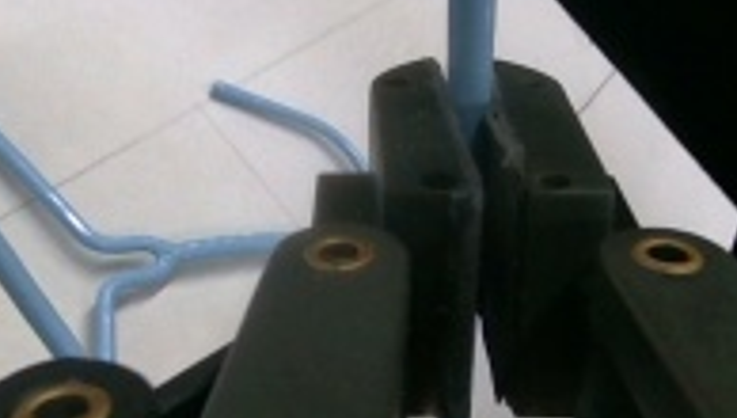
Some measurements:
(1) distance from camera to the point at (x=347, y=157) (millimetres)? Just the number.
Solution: 280
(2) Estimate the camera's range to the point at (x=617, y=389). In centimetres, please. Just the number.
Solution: 8.0
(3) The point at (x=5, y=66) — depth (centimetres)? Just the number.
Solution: 21.8
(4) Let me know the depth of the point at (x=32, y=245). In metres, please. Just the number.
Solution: 0.199
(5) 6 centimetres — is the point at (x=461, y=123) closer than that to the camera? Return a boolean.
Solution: False
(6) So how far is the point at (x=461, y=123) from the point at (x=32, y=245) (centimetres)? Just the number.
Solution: 13.3
